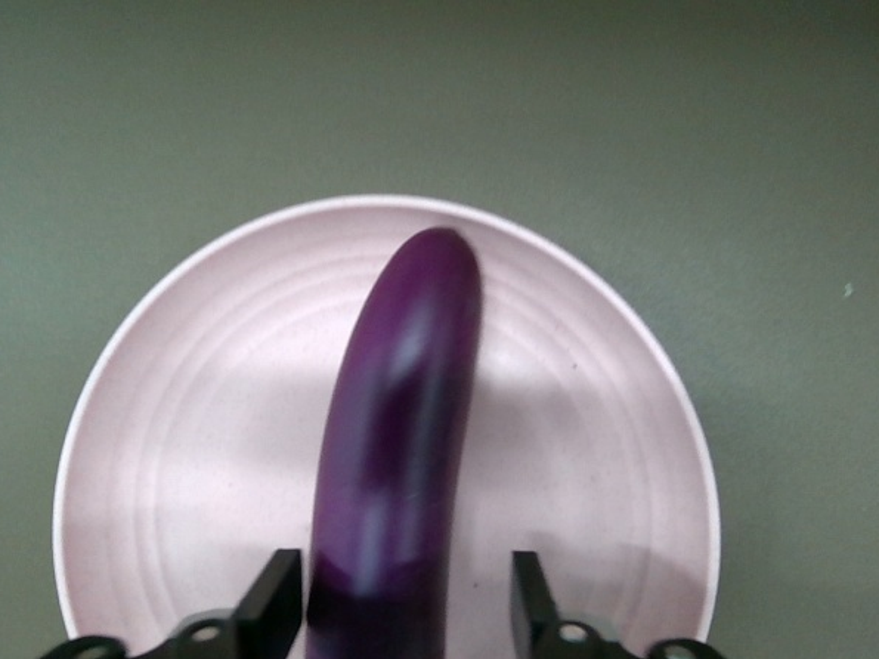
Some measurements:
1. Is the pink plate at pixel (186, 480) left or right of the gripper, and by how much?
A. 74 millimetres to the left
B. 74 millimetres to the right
A
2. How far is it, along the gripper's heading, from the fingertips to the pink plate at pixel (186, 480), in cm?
2.5 centimetres
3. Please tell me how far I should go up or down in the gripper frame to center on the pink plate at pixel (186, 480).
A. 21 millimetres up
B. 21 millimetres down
A
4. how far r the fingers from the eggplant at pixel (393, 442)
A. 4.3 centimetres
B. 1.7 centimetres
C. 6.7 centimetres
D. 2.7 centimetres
A
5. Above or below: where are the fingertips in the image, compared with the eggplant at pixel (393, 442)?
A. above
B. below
B
